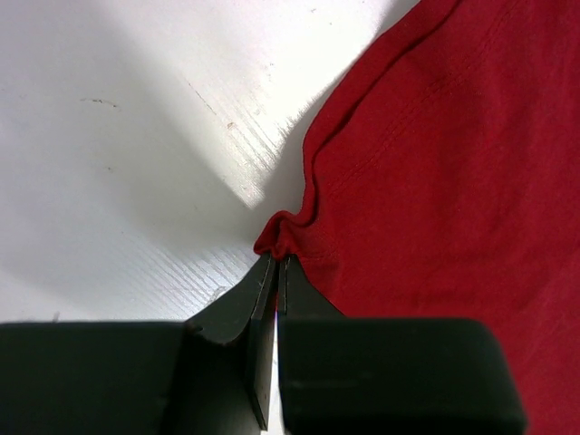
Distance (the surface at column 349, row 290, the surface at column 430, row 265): 4.3 centimetres
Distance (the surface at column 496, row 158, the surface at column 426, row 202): 3.7 centimetres
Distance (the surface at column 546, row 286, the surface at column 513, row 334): 3.4 centimetres
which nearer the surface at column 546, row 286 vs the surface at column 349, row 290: the surface at column 349, row 290
